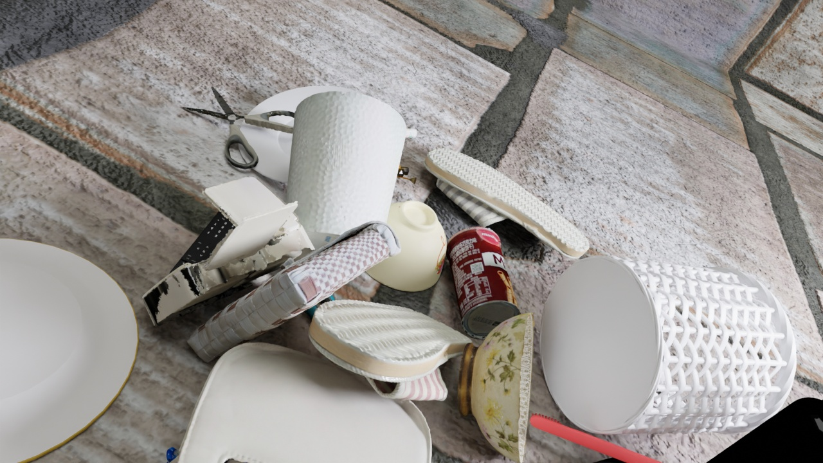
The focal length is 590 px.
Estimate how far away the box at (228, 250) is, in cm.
53.0
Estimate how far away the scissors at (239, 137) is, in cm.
78.6
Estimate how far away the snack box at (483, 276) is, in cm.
71.0
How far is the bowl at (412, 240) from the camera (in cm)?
71.9
